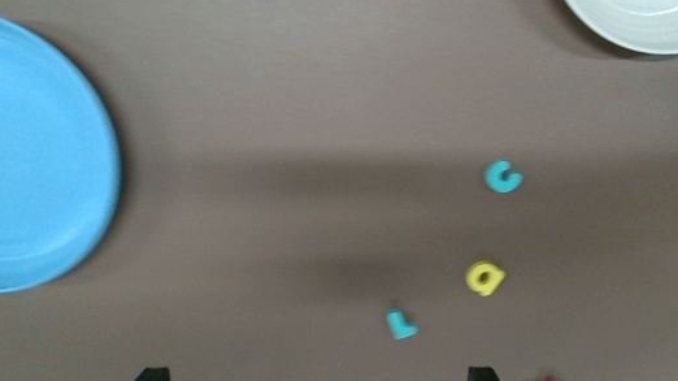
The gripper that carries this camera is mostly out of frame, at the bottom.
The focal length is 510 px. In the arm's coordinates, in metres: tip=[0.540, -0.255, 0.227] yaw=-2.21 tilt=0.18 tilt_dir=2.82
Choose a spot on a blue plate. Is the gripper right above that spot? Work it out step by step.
Blue plate: pixel (11, 150)
Where the gripper would land: (320, 190)
Gap right in the picture ≈ -0.223 m
Gap up in the picture ≈ 0.041 m
Picture right, in the arm's axes = (cos(yaw), sin(yaw)) = (cos(-2.21), sin(-2.21)) = (-0.597, -0.803)
Picture up, in the arm's axes = (-sin(yaw), cos(yaw)) = (0.803, -0.597)
Move = gap right × picture right + gap up × picture up = -0.223 × (-0.597, -0.803) + 0.041 × (0.803, -0.597) = (0.166, 0.155) m
Goal = tip + move = (0.540, -0.255) + (0.166, 0.155) = (0.706, -0.100) m
Length of the move = √(0.166² + 0.155²) = 0.227 m
Lined up (within 0.02 m)? 0.227 ≥ 0.02, so no
